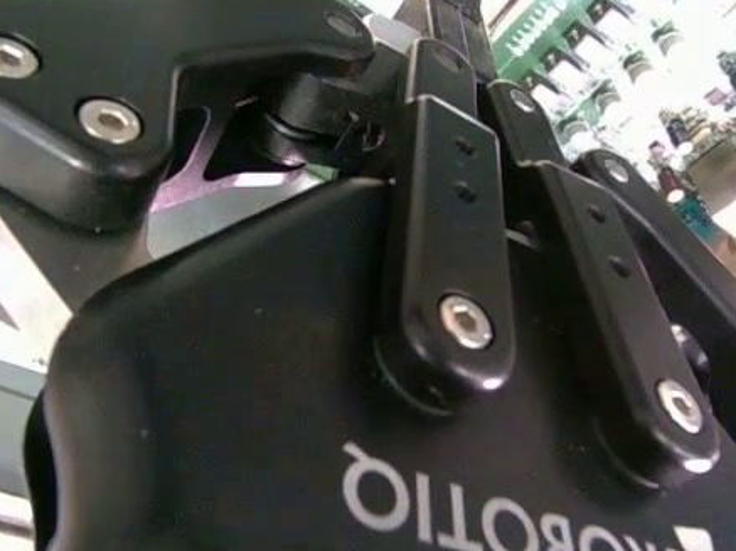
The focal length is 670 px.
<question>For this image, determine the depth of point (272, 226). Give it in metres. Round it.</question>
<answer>0.07 m.</answer>
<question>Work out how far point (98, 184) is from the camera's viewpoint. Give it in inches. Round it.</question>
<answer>3 in.</answer>
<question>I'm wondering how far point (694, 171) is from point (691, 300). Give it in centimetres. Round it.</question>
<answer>16 cm.</answer>
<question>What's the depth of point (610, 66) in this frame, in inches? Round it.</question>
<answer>9 in.</answer>
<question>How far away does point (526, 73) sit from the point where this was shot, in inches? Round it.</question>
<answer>9 in.</answer>
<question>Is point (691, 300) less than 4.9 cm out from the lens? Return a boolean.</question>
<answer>False</answer>
